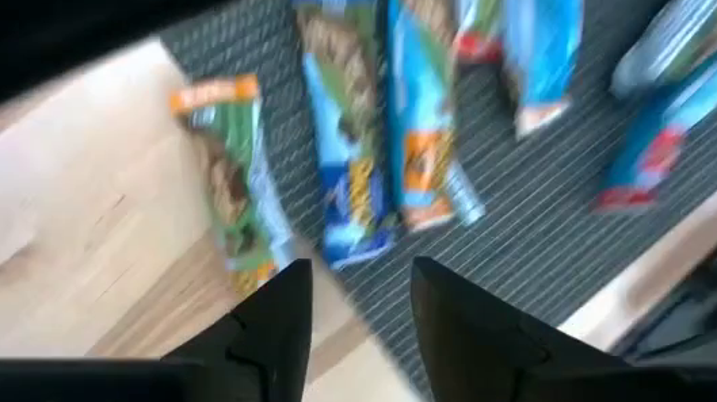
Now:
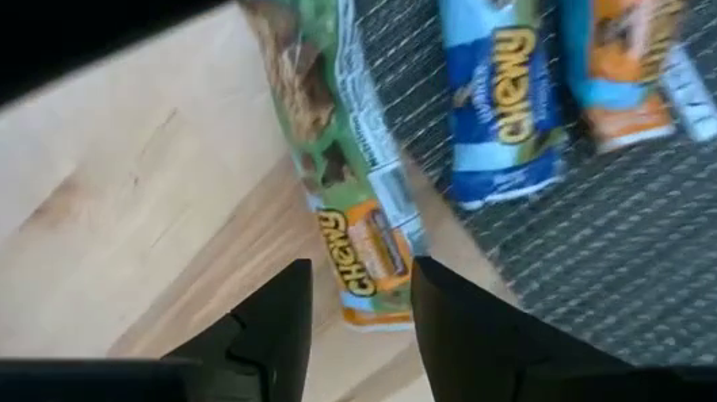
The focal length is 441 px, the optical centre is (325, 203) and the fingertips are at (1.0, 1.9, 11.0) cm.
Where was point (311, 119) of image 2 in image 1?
[232, 209]
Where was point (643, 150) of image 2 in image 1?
[438, 228]
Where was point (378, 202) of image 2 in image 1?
[276, 263]
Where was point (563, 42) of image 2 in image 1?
[389, 168]
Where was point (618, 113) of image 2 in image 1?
[420, 208]
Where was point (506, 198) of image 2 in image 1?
[357, 259]
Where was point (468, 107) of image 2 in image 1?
[335, 201]
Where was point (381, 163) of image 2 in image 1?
[278, 236]
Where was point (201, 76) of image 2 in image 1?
[147, 174]
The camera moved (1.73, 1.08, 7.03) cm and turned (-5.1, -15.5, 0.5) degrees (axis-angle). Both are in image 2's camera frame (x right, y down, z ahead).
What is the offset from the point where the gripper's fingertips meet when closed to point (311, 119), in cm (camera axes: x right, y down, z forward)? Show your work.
Same point in image 1: (232, 209)
Lens distortion: small
Without the rotation = (232, 209) rotated by (5.1, 15.5, -0.5) degrees = (353, 170)
Shift in y = 170 − 119 = 51 px
Pixels from centre = 170 − 203 = -33 px
Depth = (focal length × move down − pixels from centre × move ahead) / shift = (441 × 1.08 − (-33) × 7.03) / 51 = (476.28 − (-231.99)) / 51 = 708.27 / 51 = 13.9 cm
Right of the camera = (x − centre x) × depth / focal length = (311 − 325) × 13.9 / 441 = -0.4 cm
Down from the camera = (y − centre y) × depth / focal length = (119 − 203) × 13.9 / 441 = -2.6 cm
From the fingertips = (right, down, depth) − fingertips = (-0.4, -2.6, 13.9) − (1.0, 1.9, 11.0) = (-1.4, -4.5, 2.9) cm
Between the fingers? no
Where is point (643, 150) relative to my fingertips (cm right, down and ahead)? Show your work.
Same point in image 1: (438, 228)
Lens distortion: small
Without the rotation = (438, 228) rotated by (5.1, 15.5, -0.5) degrees = (578, 187)
Shift in x = 578 − 643 = -65 px
Pixels from centre = 578 − 325 = 253 px
Depth = (focal length × move right − pixels from centre × move ahead) / shift = (441 × 1.73 − 253 × 7.03) / (-65) = (762.93 − 1778.59) / (-65) = -1015.66 / (-65) = 15.6 cm
Right of the camera ≈ 11.4 cm
Down from the camera ≈ -1.9 cm
From the fingertips = (right, down, depth) − fingertips = (11.4, -1.9, 15.6) − (1.0, 1.9, 11.0) = (10.4, -3.8, 4.6) cm
Between the fingers? no
